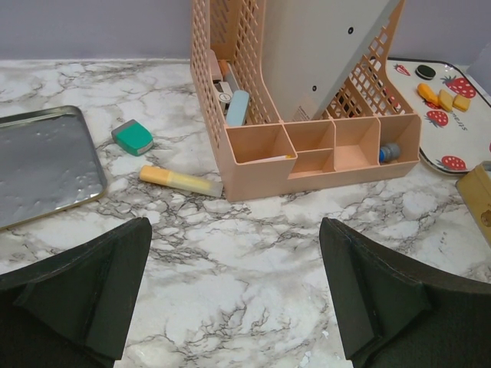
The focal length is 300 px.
<question>The metal tray seen at x=51, y=172 lands on which side, left or right, if the image is flipped top-to-bottom?</question>
<answer>left</answer>
<question>Knock the green eraser seen at x=132, y=137 into the teal eraser seen at x=238, y=107: which way does the teal eraser seen at x=238, y=107 go on camera, right or left?</question>
<answer>right</answer>
<question>If the aim is to nudge the teal eraser seen at x=238, y=107 so it ends up further from the green eraser seen at x=132, y=137, should the gripper contact the teal eraser seen at x=238, y=107 on its left or right side from the camera's perspective?</question>
<answer>left</answer>
